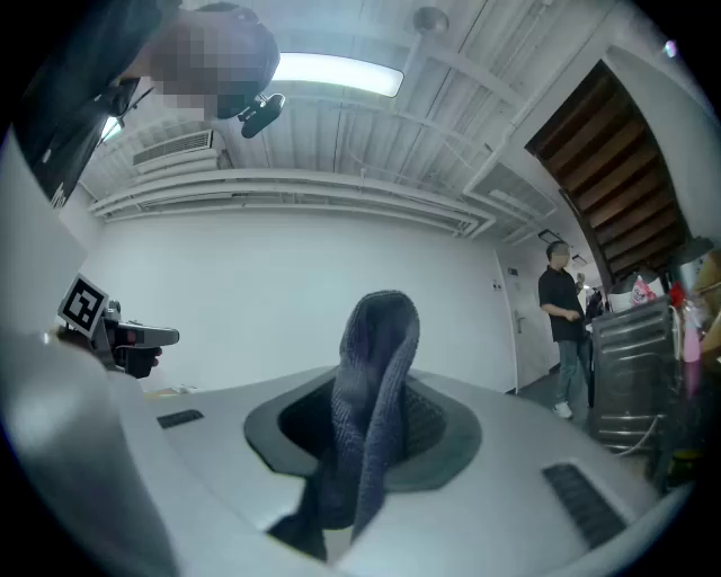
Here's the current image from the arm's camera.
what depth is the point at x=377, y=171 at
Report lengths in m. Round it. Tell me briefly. I'd estimate 1.6 m.
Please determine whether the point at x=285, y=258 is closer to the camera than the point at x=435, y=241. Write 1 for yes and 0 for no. 1
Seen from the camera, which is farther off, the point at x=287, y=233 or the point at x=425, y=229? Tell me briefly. It would be the point at x=425, y=229.
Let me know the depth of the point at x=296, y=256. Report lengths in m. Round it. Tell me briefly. About 1.6 m.
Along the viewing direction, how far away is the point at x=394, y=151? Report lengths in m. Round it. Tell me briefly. The point at x=394, y=151 sits about 1.4 m away.
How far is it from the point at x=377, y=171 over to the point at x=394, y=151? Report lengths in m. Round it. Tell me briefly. About 0.3 m.
